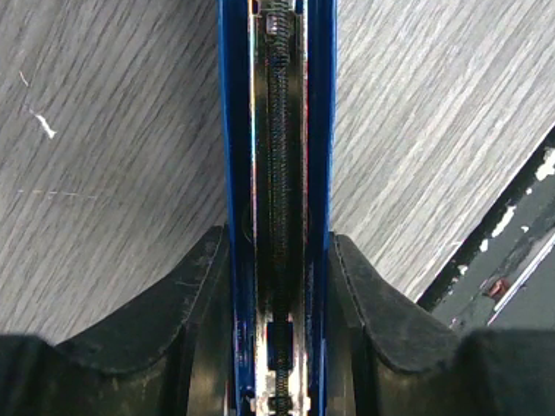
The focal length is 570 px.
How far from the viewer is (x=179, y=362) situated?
72 mm

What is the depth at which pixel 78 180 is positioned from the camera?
0.148 m

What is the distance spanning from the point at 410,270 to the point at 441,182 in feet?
0.092

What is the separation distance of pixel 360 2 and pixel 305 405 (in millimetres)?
100

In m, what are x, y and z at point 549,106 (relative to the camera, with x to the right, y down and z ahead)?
(0.075, -0.028, 0.154)

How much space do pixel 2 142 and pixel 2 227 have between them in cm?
2.3

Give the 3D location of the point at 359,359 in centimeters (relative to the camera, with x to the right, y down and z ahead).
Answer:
(1.0, 1.9, 7.4)

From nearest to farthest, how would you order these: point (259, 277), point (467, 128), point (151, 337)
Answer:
point (151, 337) → point (259, 277) → point (467, 128)

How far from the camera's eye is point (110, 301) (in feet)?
0.533

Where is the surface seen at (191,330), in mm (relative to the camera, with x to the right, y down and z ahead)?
(-12, 18, 84)

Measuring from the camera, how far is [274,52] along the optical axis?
116 millimetres

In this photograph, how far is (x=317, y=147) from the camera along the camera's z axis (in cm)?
12.2

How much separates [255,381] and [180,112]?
69 millimetres

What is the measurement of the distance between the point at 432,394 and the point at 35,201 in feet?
0.424

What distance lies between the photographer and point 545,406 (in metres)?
0.033

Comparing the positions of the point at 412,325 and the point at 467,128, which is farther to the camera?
the point at 467,128

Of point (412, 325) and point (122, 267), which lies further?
point (122, 267)

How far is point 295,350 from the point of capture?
13.8 cm

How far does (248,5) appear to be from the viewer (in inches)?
4.44

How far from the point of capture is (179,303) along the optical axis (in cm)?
9.5

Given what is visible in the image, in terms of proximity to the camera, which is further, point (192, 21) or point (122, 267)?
point (122, 267)

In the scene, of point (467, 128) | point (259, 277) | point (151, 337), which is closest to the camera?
point (151, 337)
